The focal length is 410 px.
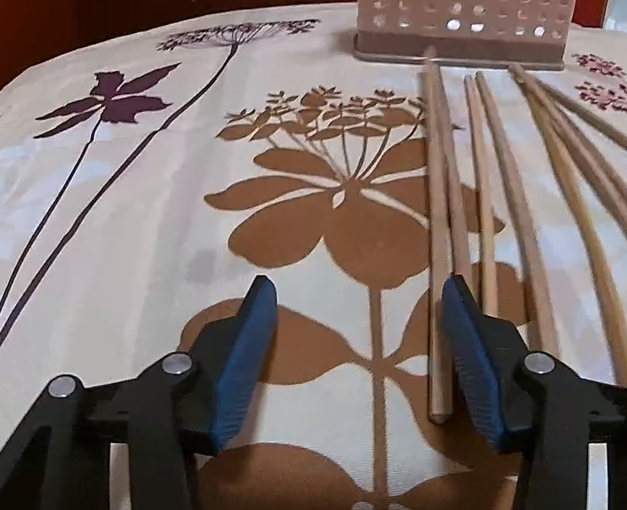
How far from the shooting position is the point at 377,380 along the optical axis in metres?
0.12

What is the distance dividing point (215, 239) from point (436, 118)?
0.14 m

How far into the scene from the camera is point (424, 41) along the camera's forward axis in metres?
0.27

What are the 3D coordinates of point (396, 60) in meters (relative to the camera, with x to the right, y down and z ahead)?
(0.062, -0.148, 0.280)

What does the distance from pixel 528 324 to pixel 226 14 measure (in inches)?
20.45

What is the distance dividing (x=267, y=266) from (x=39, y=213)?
0.465ft

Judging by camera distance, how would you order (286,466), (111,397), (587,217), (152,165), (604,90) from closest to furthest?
1. (111,397)
2. (286,466)
3. (587,217)
4. (152,165)
5. (604,90)

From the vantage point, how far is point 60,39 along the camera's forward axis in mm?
673

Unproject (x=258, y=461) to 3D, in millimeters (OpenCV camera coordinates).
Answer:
(-17, 61, 107)

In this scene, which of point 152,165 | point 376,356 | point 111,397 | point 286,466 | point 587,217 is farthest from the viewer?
point 152,165

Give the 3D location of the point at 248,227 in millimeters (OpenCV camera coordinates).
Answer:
(-28, -11, 171)

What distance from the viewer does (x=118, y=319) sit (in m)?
0.14

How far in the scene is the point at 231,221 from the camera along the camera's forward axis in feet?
0.57

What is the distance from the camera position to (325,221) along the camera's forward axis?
17.0 cm

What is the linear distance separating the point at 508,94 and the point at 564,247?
0.479 feet

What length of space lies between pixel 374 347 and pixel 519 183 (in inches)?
4.35

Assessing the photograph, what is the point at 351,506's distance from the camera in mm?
96

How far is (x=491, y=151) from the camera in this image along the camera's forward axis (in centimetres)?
19.6

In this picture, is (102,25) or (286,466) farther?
(102,25)

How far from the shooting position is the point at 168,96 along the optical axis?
0.877 feet

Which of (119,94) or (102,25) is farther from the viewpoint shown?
(102,25)

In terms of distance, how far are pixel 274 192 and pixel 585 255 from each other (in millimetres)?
141

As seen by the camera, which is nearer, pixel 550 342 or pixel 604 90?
pixel 550 342
